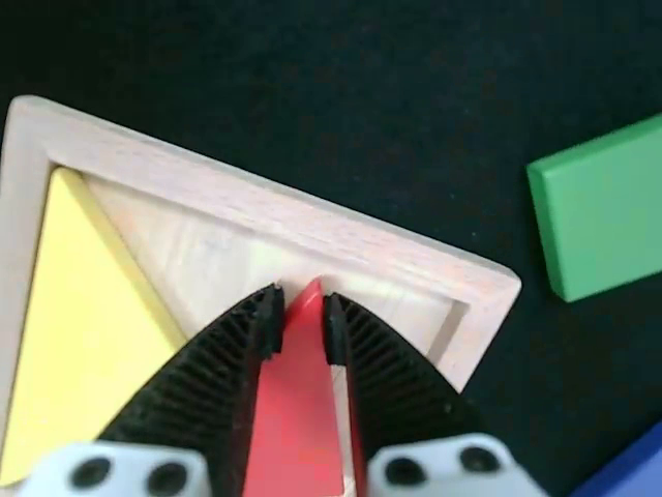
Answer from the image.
Q1. From the spot at pixel (541,450), how far is the square wooden tray at (259,196) (millimetres)? Tell me briefly.
A1. Straight line: 122 mm.

Q2. From the large yellow triangle at (83,310), how far is the spot at pixel (162,428) (millimetres)? Tell me briefly.
A2. Straight line: 53 mm.

Q3. From the spot at pixel (553,316), how far is the spot at pixel (360,406) (millimetres)? Tell me briefly.
A3. Straight line: 73 mm.

Q4. From the spot at pixel (632,415), how far is the spot at pixel (477,430) (millimetres)? Tell me briefly.
A4. Straight line: 98 mm.

Q5. Work out how far the square wooden tray at (259,196) is from the camera's viewpoint. [millimetres] Answer in a sentence.
A5. It's about 114 mm away.

